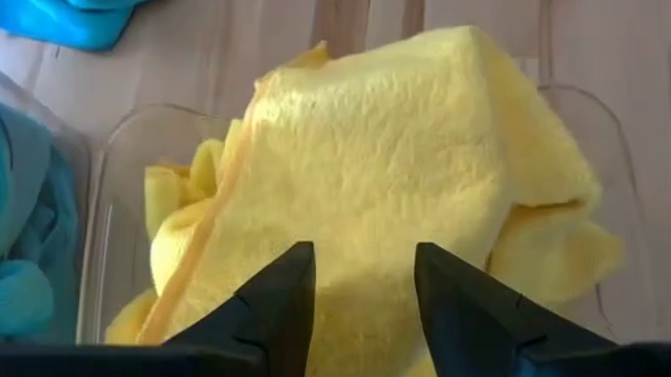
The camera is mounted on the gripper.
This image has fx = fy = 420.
Operator: How far is it from the spot at pixel (x=600, y=265) over to the spot at pixel (x=157, y=29)?
(a) 72.4 cm
(b) 35.4 cm
Robot: (b) 35.4 cm
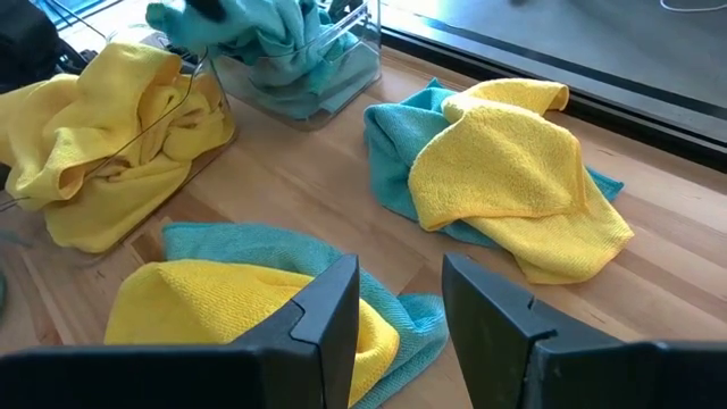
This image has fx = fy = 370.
Operator: How far is it from the spot at pixel (x=352, y=389) over to the spot at pixel (x=50, y=135)?
(a) 78.1 cm
(b) 166.5 cm
(c) 36.7 cm
Robot: (c) 36.7 cm
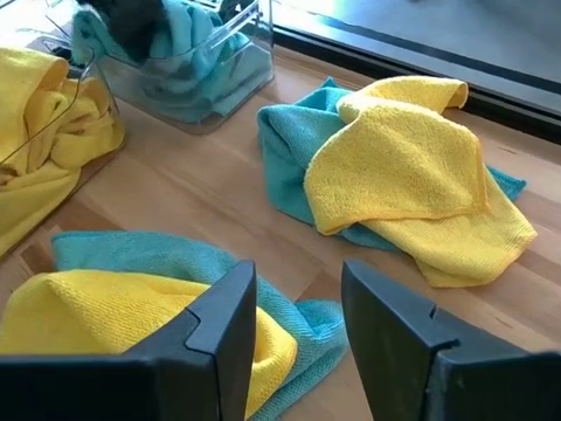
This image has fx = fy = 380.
Operator: How far is it from the spot at pixel (x=462, y=22) over to the spot at pixel (x=441, y=142)?
(a) 86.4 cm
(b) 205.8 cm
(c) 133.4 cm
Robot: (b) 205.8 cm
